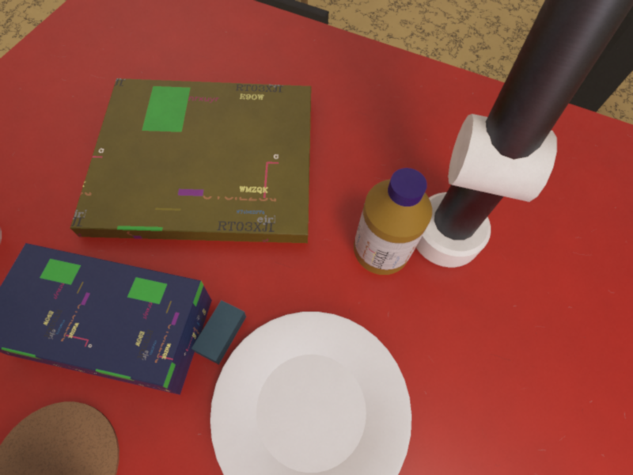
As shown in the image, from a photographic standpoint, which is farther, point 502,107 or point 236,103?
point 236,103

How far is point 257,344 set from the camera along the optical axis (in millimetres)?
395

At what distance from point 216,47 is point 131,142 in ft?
0.657

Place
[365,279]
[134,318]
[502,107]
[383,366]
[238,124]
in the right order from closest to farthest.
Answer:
[502,107]
[134,318]
[383,366]
[365,279]
[238,124]

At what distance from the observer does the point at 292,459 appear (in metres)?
0.362

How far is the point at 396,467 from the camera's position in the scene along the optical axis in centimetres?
35.2

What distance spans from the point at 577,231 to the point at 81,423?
1.762ft

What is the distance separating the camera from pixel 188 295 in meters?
0.369

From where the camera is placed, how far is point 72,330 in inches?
13.83

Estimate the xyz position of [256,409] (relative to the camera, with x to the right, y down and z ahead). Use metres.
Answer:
(-0.053, 0.153, 0.378)

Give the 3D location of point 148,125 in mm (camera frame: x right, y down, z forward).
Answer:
(-197, -131, 497)

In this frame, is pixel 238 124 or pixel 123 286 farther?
pixel 238 124

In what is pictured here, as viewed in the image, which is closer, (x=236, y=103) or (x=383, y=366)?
(x=383, y=366)

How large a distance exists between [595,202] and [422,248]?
229 millimetres

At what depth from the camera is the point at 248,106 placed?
51.6 cm

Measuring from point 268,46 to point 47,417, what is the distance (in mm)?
509

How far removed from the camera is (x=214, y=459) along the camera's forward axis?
0.363 metres

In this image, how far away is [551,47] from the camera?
0.254 metres

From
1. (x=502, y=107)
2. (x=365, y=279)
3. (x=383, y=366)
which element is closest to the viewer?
(x=502, y=107)

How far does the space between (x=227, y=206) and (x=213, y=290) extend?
90mm

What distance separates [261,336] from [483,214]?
232mm

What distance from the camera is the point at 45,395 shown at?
38.0 cm

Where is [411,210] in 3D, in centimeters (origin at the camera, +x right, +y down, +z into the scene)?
(8.0, -2.3, 35.8)
